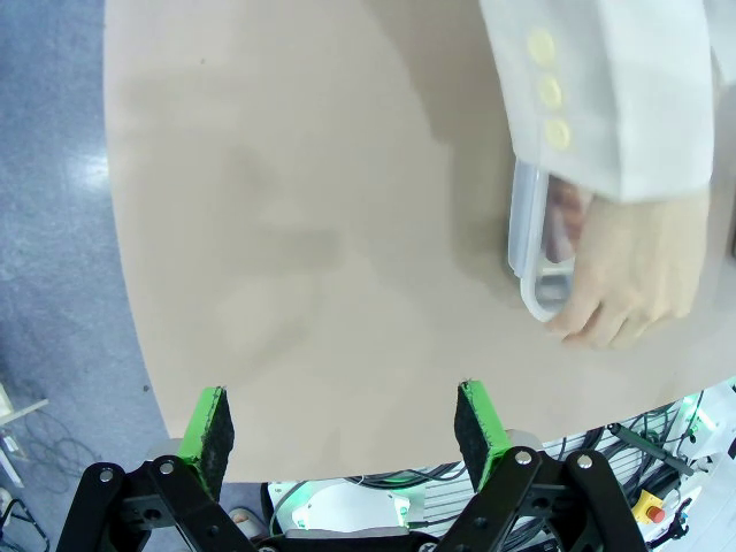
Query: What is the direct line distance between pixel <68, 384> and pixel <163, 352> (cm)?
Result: 136.7 cm
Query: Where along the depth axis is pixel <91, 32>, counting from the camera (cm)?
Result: 84.7 cm
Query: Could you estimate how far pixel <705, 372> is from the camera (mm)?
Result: 450 mm
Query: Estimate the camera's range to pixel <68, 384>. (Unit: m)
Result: 1.243 m
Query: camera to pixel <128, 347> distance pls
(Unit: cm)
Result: 122.3 cm
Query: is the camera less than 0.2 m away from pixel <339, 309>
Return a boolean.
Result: false
